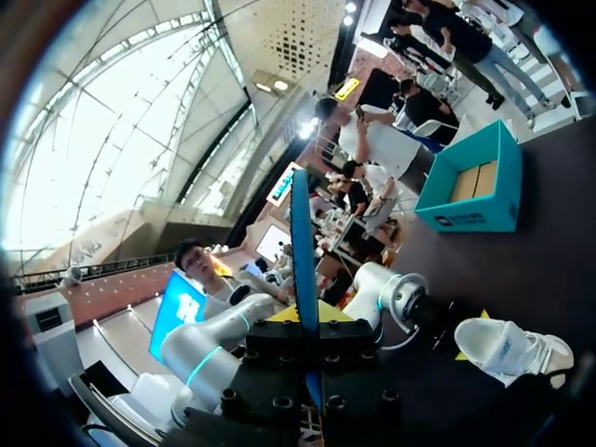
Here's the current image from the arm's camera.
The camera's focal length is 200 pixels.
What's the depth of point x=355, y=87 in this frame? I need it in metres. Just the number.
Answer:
5.04
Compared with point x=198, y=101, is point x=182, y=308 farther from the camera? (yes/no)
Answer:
No
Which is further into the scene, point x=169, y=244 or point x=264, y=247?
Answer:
point x=264, y=247
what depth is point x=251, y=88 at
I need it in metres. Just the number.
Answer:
4.85
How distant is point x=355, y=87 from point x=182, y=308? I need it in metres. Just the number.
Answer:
6.92
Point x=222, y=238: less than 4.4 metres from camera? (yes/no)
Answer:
No
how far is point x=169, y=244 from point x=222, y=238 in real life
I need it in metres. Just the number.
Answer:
2.56
